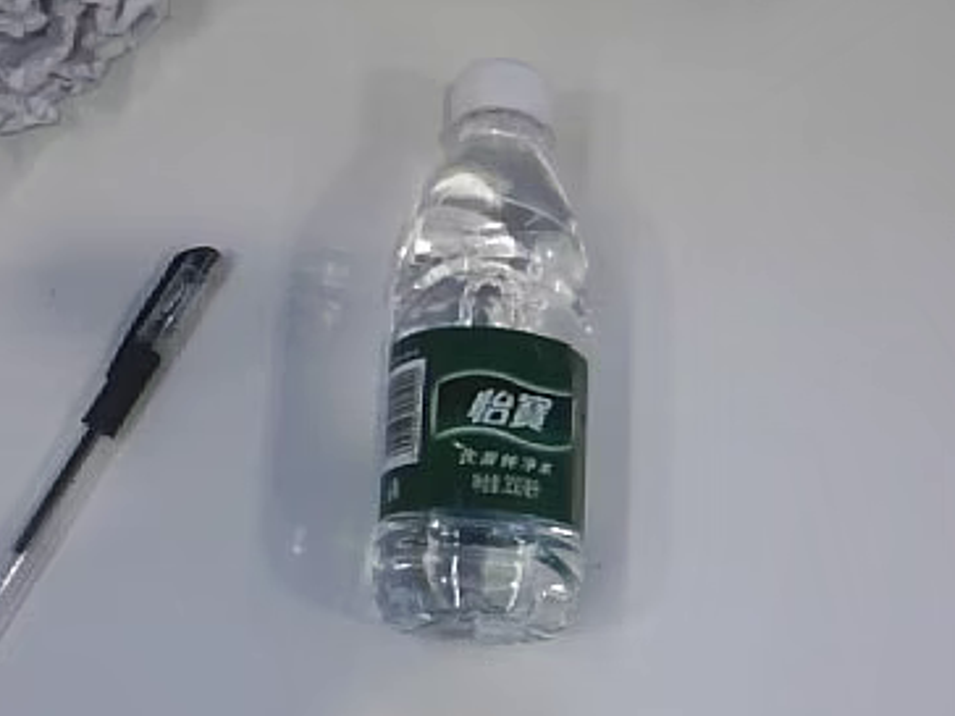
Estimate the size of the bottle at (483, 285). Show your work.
Physical span ≈ 17.9 cm
Opposite edges: (475, 638), (489, 61)
Span in pixels = √((489 - 475)² + (638 - 61)²) = 577 px
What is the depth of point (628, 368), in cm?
42.9
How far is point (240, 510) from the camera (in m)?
0.401
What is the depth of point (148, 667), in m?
0.387
